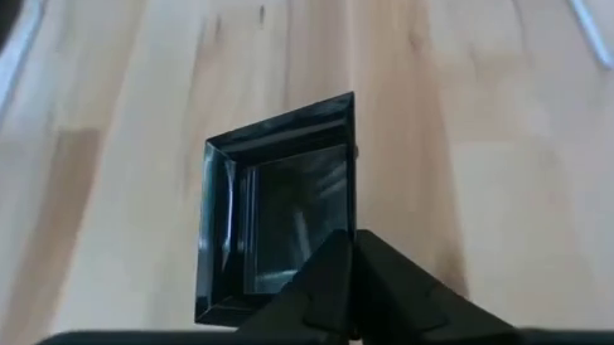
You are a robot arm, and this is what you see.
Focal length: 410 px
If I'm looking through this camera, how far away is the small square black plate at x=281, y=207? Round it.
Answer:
about 13 cm
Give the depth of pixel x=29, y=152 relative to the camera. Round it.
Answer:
about 23 cm
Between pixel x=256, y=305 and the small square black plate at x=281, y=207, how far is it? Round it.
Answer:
about 3 cm
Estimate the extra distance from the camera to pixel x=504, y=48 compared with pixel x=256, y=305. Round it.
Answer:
about 8 cm
